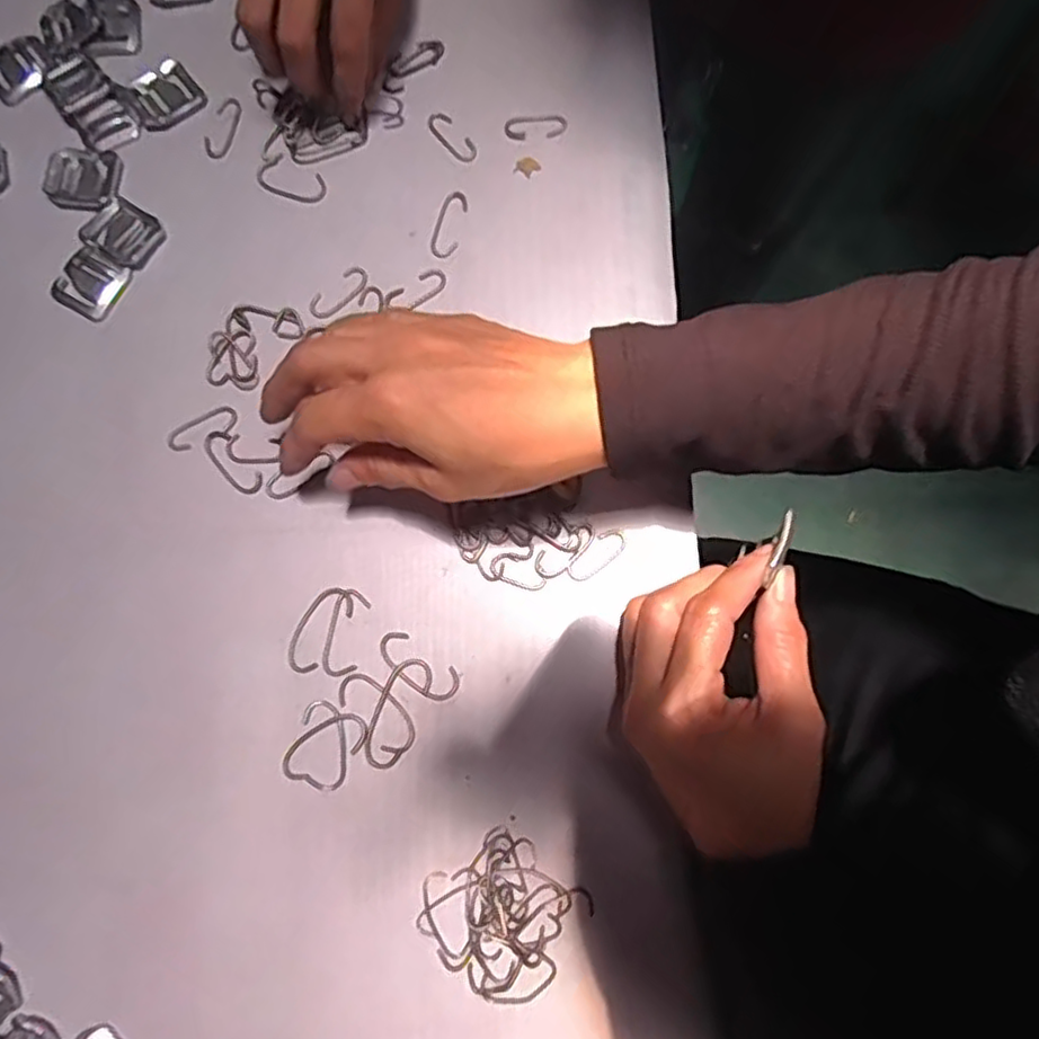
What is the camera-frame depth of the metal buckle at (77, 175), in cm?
37.2
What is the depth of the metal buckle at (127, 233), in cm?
36.6
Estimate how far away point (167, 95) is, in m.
0.381
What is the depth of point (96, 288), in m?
0.362
